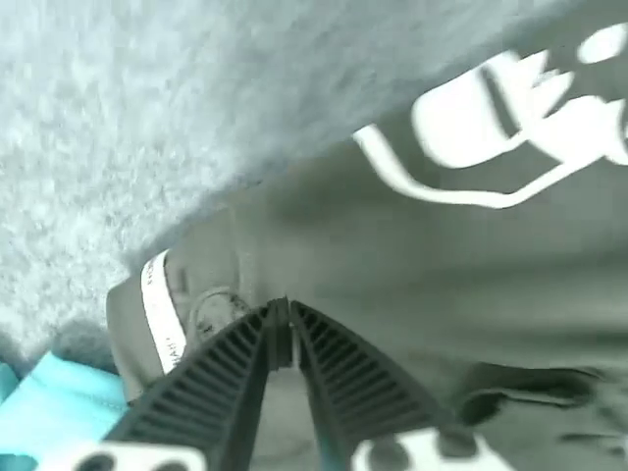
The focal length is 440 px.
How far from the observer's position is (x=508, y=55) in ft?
0.497

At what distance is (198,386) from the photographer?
0.092m

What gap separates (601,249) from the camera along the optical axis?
161 millimetres

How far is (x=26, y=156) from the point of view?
166 millimetres

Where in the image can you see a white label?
(156, 308)

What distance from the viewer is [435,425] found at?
0.264ft

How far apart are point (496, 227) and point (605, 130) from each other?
1.94 inches

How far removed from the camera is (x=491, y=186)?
6.28 inches

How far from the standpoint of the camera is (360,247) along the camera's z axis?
15.7cm

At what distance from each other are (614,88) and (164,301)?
0.567ft

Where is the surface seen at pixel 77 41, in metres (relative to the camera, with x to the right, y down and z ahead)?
(-0.082, -0.068, 0.155)

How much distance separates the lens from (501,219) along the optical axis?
162 mm

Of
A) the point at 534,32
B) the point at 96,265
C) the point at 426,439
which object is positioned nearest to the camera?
the point at 426,439

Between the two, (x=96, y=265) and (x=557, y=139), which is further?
(x=96, y=265)

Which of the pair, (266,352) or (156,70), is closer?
(266,352)

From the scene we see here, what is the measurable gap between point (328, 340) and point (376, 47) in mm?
102

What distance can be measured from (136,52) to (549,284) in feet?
0.556

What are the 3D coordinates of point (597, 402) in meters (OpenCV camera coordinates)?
(0.108, 0.063, 0.168)
